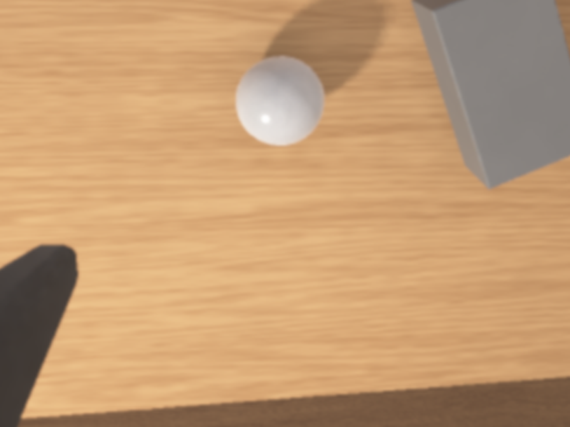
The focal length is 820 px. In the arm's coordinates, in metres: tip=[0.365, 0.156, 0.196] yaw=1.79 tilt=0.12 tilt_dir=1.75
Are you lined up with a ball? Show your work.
Ball: at (280, 100)
Where the gripper would land: (237, 7)
Error right in the image ≈ 0.015 m
Error up in the image ≈ -0.036 m
Image right, in the arm's axes = (cos(yaw), sin(yaw)) = (cos(1.79), sin(1.79)) = (-0.217, 0.976)
Image up, in the arm's axes = (-sin(yaw), cos(yaw)) = (-0.976, -0.217)
Move = error right · image right + error up · image up = 0.015 · (-0.217, 0.976) + (-0.036) · (-0.976, -0.217) = (0.032, 0.022) m
New position = tip + move = (0.365, 0.156) + (0.032, 0.022) = (0.397, 0.178) m
Length of the move = √(0.032² + 0.022²) = 0.039 m
Lined up (within 0.02 m)? 0.039 ≥ 0.02, so no
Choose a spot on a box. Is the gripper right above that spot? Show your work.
Box: at (504, 70)
Where the gripper would land: (237, 7)
Error right in the image ≈ 0.124 m
Error up in the image ≈ -0.030 m
Image right, in the arm's axes = (cos(yaw), sin(yaw)) = (cos(1.79), sin(1.79)) = (-0.217, 0.976)
Image up, in the arm's axes = (-sin(yaw), cos(yaw)) = (-0.976, -0.217)
Move = error right · image right + error up · image up = 0.124 · (-0.217, 0.976) + (-0.030) · (-0.976, -0.217) = (0.002, 0.128) m
New position = tip + move = (0.365, 0.156) + (0.002, 0.128) = (0.367, 0.284) m
Length of the move = √(0.002² + 0.128²) = 0.128 m
Lined up (within 0.02 m)? 0.128 ≥ 0.02, so no
